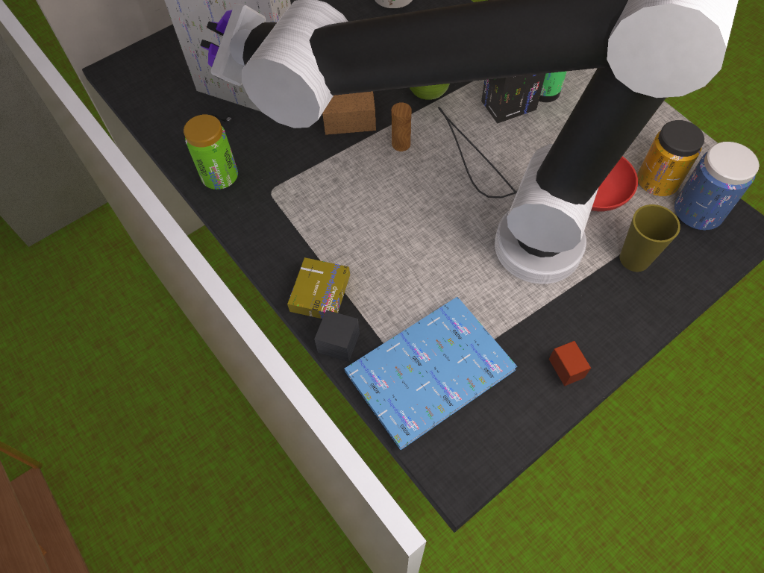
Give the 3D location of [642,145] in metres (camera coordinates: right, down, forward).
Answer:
(0.457, -0.248, 1.140)

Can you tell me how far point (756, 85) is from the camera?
2052 millimetres

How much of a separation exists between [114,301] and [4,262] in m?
0.351

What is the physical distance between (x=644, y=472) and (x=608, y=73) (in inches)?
42.12

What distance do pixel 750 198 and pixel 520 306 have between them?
1.221 meters

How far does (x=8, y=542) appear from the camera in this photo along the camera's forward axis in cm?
122.3

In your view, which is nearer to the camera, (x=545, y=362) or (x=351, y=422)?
(x=545, y=362)

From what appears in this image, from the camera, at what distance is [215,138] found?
1.016 m

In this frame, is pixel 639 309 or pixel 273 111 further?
pixel 639 309

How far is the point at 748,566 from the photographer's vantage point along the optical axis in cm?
136.7

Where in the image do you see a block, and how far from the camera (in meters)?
(569, 363), 0.901 meters

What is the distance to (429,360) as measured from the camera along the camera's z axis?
93.2cm

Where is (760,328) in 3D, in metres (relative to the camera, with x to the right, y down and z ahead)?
(0.955, 0.106, 1.637)

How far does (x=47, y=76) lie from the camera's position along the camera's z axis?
0.869 metres

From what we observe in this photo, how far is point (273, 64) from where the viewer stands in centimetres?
74.0

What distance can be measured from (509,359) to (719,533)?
0.837 meters

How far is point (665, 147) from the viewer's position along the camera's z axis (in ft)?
3.283

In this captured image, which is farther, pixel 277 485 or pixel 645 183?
pixel 277 485
